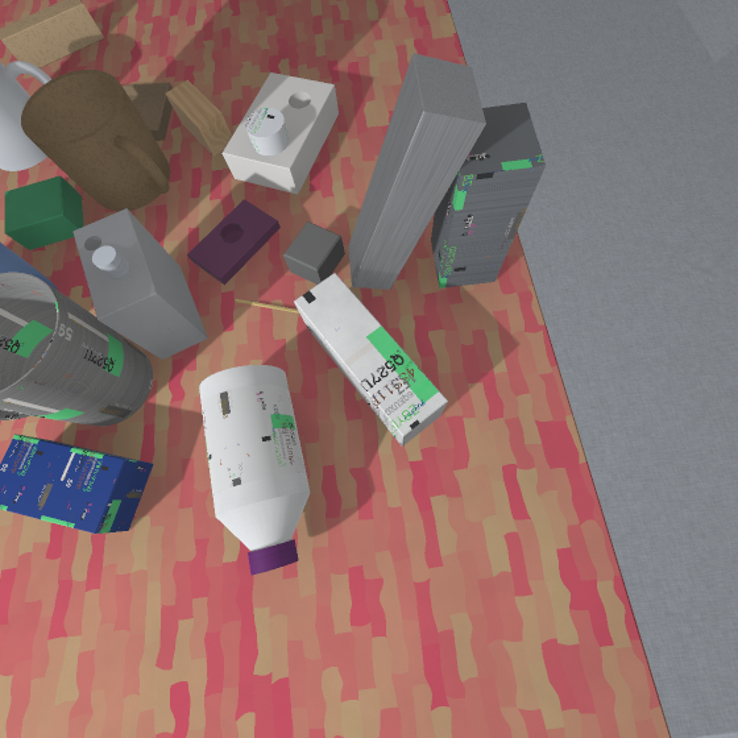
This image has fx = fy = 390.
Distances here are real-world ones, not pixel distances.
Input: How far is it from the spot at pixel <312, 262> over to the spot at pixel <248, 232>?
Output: 8 cm
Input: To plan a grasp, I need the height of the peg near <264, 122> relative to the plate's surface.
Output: 2 cm
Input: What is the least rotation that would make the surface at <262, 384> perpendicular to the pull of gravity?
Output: 40°
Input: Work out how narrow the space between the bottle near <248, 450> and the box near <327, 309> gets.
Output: 4 cm
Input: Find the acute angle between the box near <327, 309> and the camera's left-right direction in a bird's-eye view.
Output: 52°
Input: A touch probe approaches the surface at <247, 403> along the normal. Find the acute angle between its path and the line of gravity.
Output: 17°
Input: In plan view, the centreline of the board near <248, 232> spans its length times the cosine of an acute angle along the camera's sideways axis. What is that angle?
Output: 52°
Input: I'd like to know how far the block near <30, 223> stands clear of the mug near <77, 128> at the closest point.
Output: 1 cm
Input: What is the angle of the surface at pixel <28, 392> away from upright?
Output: 1°
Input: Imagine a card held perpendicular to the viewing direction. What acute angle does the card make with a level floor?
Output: 19°
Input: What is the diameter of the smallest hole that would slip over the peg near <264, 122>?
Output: 4 cm
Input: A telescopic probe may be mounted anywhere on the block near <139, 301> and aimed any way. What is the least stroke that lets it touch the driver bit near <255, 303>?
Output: 3 cm
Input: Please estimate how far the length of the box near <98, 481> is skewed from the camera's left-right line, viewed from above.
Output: 12°
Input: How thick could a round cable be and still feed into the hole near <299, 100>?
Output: 2 cm
